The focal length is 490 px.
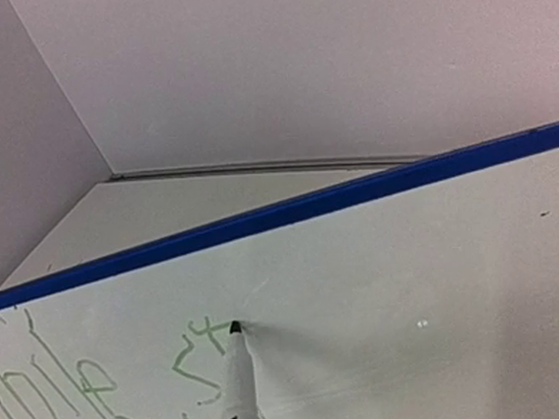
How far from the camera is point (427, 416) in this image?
0.465 ft

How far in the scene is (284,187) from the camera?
57.1cm

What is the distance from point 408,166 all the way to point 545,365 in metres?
0.077

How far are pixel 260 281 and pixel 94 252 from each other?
0.541 meters

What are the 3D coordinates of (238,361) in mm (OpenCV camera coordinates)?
(-11, 40, 126)

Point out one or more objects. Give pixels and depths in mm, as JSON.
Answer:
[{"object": "whiteboard", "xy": [484, 337], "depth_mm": 130}, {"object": "white marker pen", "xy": [241, 401], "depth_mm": 108}]

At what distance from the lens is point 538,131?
10.9 centimetres

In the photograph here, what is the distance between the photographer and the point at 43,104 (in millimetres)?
756

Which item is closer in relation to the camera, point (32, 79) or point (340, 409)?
point (340, 409)

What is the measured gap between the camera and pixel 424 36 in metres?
0.476

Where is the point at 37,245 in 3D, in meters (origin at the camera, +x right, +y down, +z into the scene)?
(-0.383, 0.053, 0.713)

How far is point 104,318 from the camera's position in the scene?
0.465ft

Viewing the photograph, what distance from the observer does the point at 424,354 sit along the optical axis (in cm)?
13.4

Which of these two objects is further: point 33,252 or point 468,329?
point 33,252

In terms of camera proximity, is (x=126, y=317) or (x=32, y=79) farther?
(x=32, y=79)

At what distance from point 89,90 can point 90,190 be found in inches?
7.31

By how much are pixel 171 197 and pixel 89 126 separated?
0.943 feet

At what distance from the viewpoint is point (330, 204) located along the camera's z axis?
12.2 centimetres
